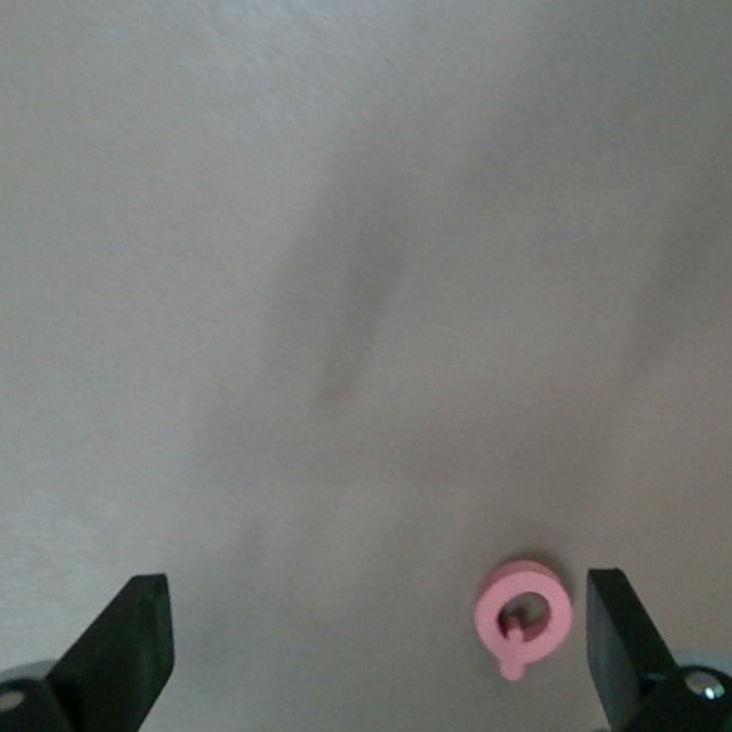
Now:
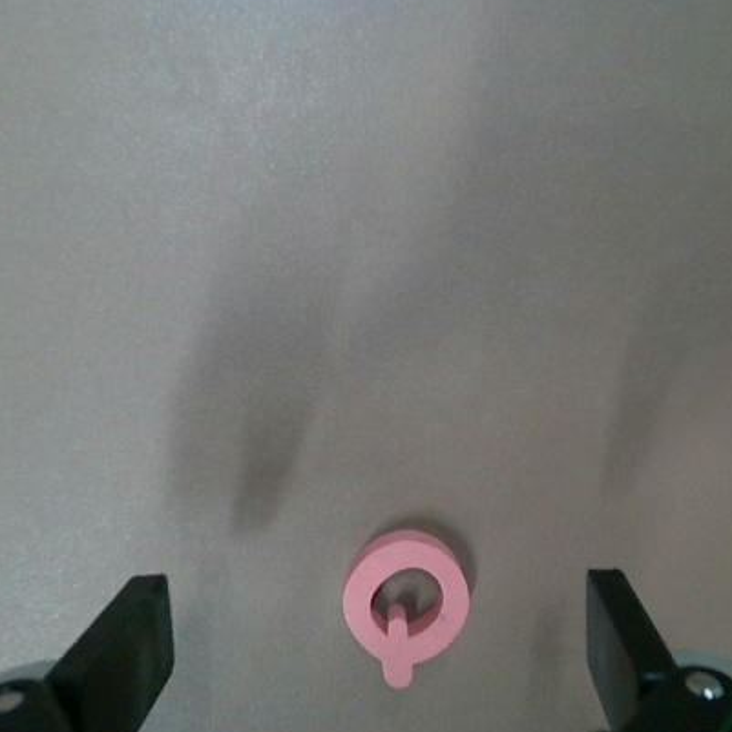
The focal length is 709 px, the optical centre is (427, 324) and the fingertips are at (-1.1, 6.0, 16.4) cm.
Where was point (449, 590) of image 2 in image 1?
[557, 607]
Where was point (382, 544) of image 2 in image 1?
[505, 573]
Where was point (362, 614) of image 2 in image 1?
[489, 625]
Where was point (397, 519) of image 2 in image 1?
[515, 552]
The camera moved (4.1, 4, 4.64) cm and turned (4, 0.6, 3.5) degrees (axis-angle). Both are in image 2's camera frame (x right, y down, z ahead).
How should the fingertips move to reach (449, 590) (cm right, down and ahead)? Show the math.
Same point in image 1: (557, 607)
Lens distortion: small
With the camera's turn undone = (557, 607) rotated by (-4, -0.6, -3.5) degrees = (572, 657)
Disparity in x = 572 - 449 = 123 px
Pixels from centre = 572 - 427 = 145 px
Depth = (focal length * move right - pixels from centre * move ahead) / disparity = (709 * 4.1 - 145 * 4.64) / 123 = (2906.9 - 672.8) / 123 = 2234.1 / 123 = 18.2 cm
Right of the camera = (x - centre x) * depth / focal length = (449 - 427) * 18.2 / 709 = 0.6 cm
Down from the camera = (y - centre y) * depth / focal length = (590 - 324) * 18.2 / 709 = 6.8 cm
From the fingertips = (right, down, depth) - fingertips = (0.6, 6.8, 18.2) - (-1.1, 6.0, 16.4) = (1.7, 0.8, 1.8) cm
Between the fingers? no
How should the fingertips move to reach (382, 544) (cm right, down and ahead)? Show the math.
Same point in image 1: (505, 573)
Lens distortion: small
With the camera's turn undone = (505, 573) rotated by (-4, -0.6, -3.5) degrees = (517, 625)
Disparity in x = 517 - 382 = 135 px
Pixels from centre = 517 - 427 = 90 px
Depth = (focal length * move right - pixels from centre * move ahead) / disparity = (709 * 4.1 - 90 * 4.64) / 135 = (2906.9 - 417.6) / 135 = 2489.3 / 135 = 18.4 cm
Right of the camera = (x - centre x) * depth / focal length = (382 - 427) * 18.4 / 709 = -1.2 cm
Down from the camera = (y - centre y) * depth / focal length = (544 - 324) * 18.4 / 709 = 5.7 cm
From the fingertips = (right, down, depth) - fingertips = (-1.2, 5.7, 18.4) - (-1.1, 6.0, 16.4) = (-0.1, -0.3, 2.0) cm
Between the fingers? no
